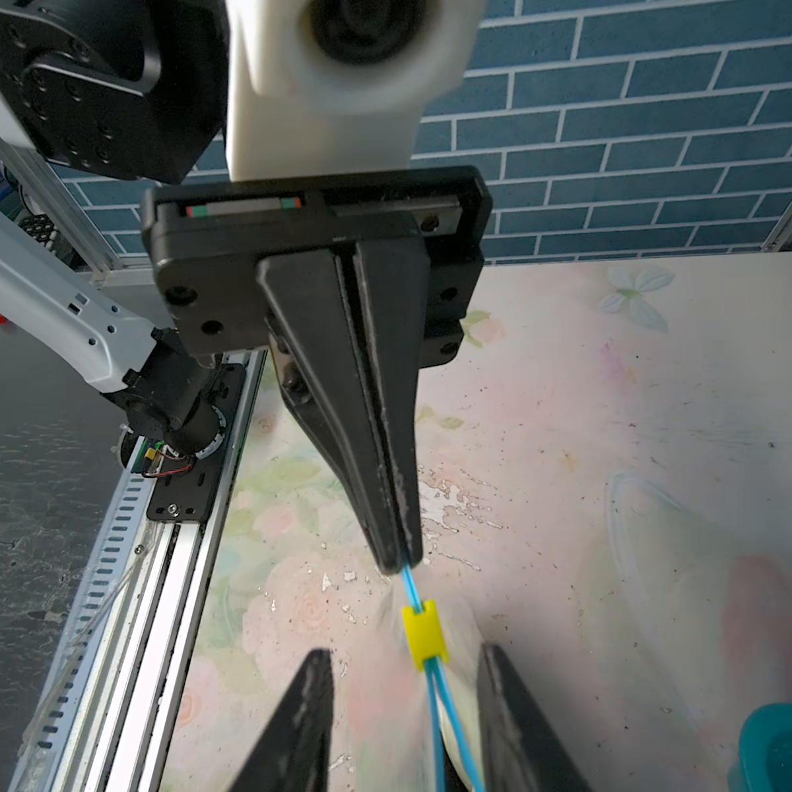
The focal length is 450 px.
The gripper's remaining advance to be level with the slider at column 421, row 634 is 9 mm.
